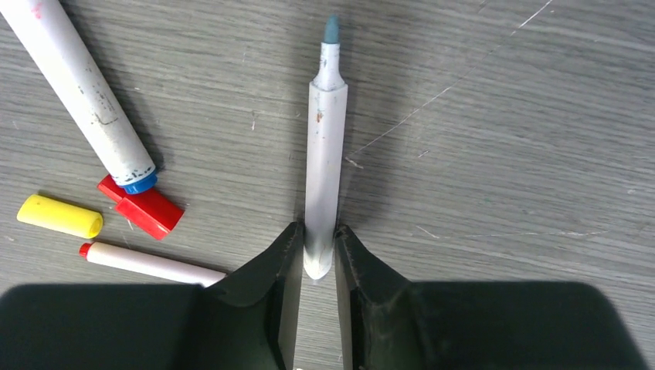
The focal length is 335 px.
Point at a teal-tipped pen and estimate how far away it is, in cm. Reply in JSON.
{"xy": [324, 154], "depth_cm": 11.8}
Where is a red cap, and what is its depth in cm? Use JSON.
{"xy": [147, 207], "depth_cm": 13.7}
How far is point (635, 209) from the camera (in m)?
0.13
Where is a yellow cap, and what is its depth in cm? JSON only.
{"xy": [60, 216], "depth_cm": 14.8}
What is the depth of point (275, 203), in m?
0.14
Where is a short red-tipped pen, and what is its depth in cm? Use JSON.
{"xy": [149, 263], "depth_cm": 16.4}
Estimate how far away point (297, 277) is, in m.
0.11
